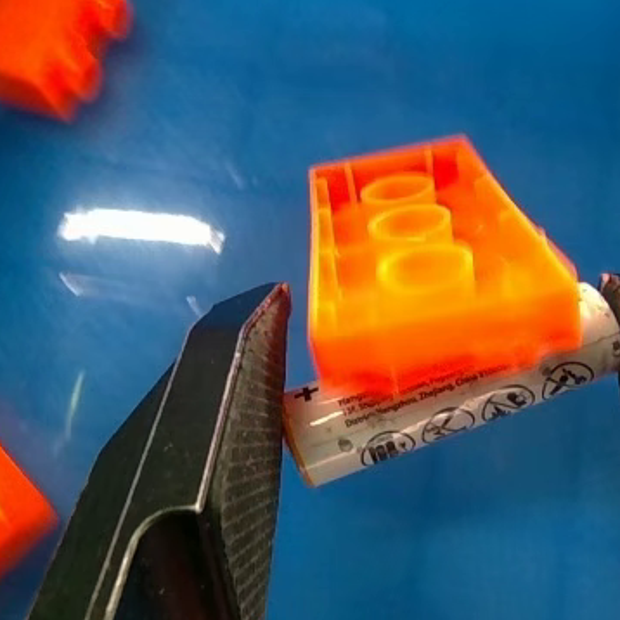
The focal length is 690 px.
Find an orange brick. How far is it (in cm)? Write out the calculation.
Position in the image: (435, 279)
Opposite edges: (311, 290), (546, 239)
Size in pixels = sqrt((546 - 311)**2 + (290 - 239)**2) = 240 px
Actual size ~ 3.2 cm
Depth = focal length * actual size / size in pixels = 690 * 3.2 / 240 = 9.2 cm
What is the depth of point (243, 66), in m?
0.169
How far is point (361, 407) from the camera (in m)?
0.094
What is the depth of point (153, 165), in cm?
15.8
